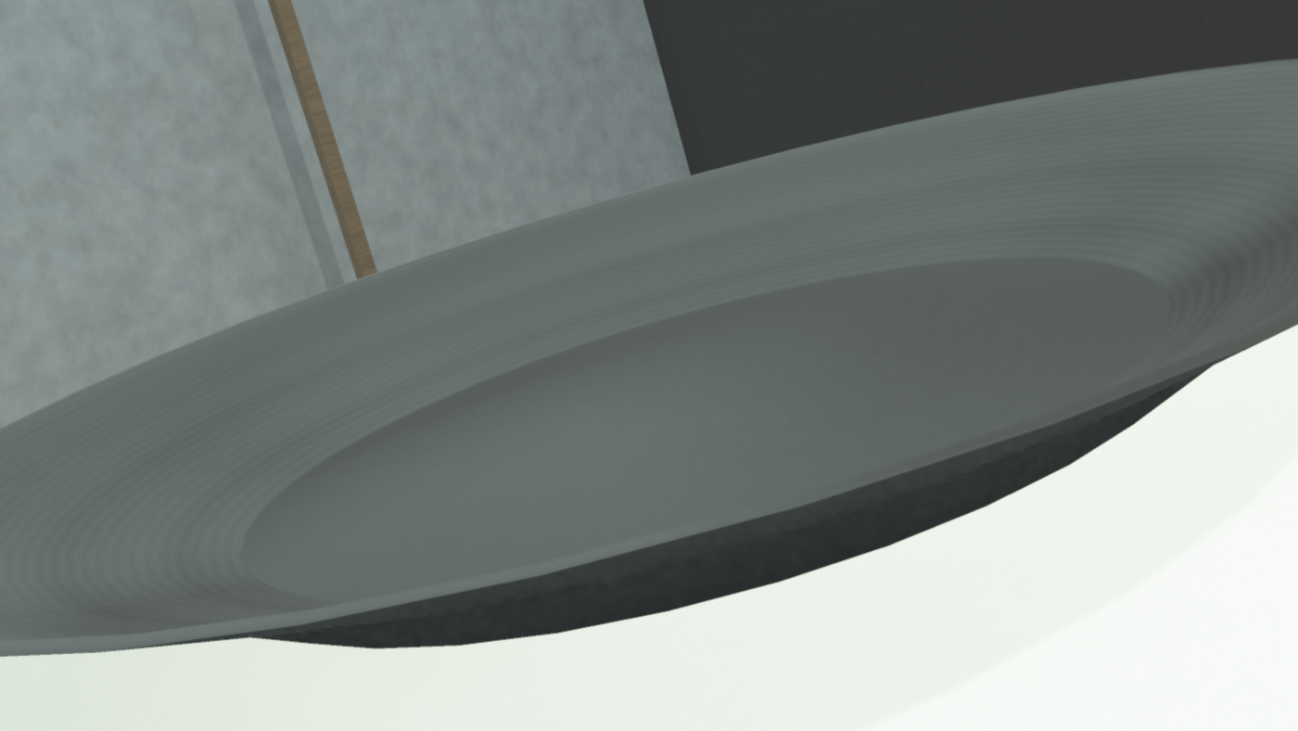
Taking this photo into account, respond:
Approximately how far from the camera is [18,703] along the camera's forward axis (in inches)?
7.91

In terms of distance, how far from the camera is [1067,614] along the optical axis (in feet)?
0.474

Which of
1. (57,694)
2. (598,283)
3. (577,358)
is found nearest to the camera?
(57,694)

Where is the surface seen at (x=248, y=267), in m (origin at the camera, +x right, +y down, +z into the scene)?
(-0.816, -0.199, 3.484)

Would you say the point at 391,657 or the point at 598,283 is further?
the point at 598,283

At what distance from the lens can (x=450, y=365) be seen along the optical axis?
294mm

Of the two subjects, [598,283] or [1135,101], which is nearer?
[1135,101]

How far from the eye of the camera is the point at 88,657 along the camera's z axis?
211 mm

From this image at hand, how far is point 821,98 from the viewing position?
13.897 feet

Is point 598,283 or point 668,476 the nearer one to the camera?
point 668,476

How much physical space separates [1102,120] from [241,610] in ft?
0.565

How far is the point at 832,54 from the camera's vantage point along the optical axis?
4.174 metres

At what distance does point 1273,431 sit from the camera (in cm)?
17.3

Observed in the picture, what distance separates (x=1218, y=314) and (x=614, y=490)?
2.84 inches

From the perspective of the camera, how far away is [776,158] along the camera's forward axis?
33.1cm

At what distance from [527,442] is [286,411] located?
59 millimetres

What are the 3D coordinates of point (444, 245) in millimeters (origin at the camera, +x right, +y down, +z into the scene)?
(-464, -273, 3891)

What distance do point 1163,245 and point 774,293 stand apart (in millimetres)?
73

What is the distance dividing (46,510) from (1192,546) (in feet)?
0.507

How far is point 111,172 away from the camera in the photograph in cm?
326.4

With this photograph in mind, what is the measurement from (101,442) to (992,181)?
152mm

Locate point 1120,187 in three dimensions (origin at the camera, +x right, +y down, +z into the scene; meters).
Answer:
(0.073, -0.028, 0.265)

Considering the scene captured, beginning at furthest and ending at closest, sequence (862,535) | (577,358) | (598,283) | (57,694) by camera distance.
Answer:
(598,283), (577,358), (57,694), (862,535)
